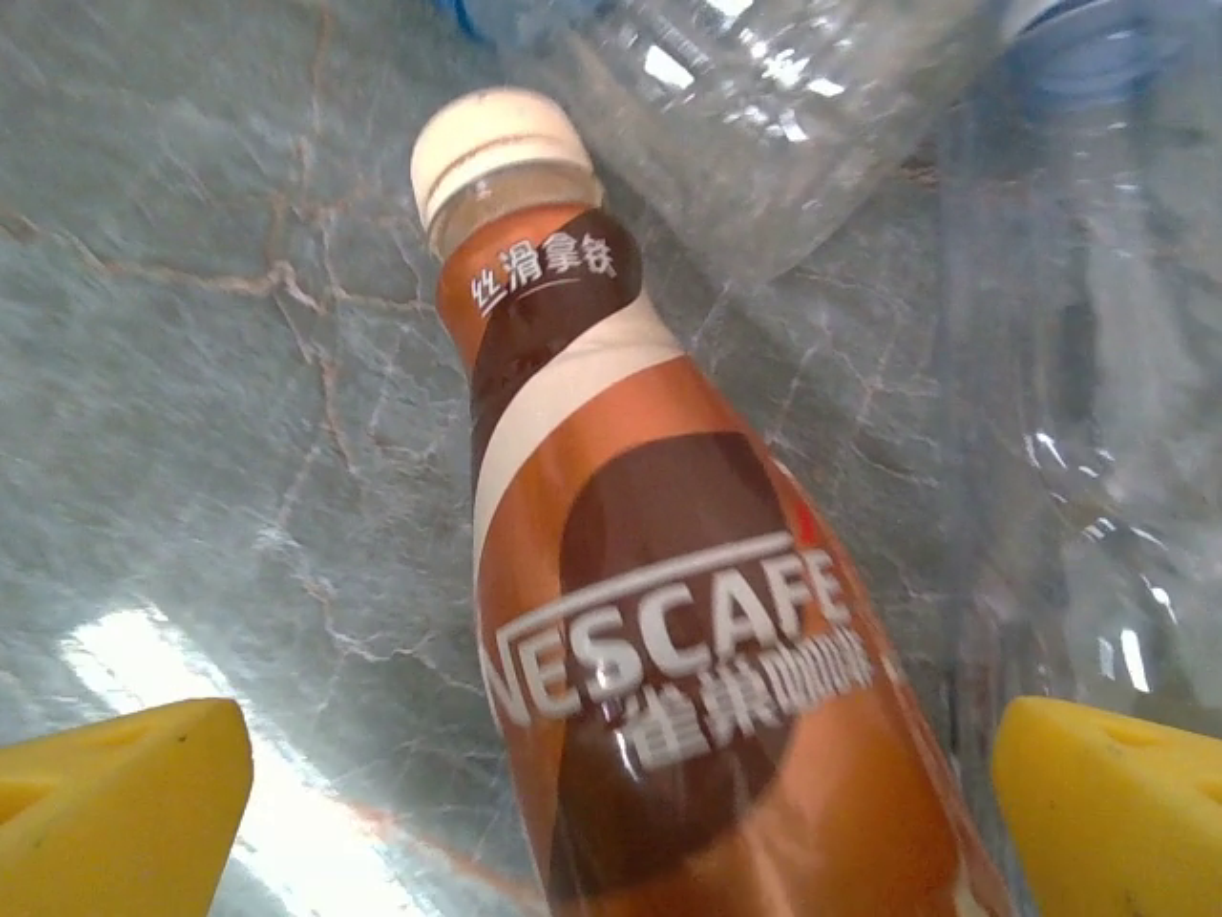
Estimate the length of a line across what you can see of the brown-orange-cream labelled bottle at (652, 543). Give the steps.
Physical span ≈ 4.6 cm
Edges: (478, 625), (791, 479)
Apparent span = √((791 − 478)² + (625 − 479)²) = 345 px
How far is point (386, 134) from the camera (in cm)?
15.8
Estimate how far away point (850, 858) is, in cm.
7.8
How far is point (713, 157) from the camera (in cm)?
15.6
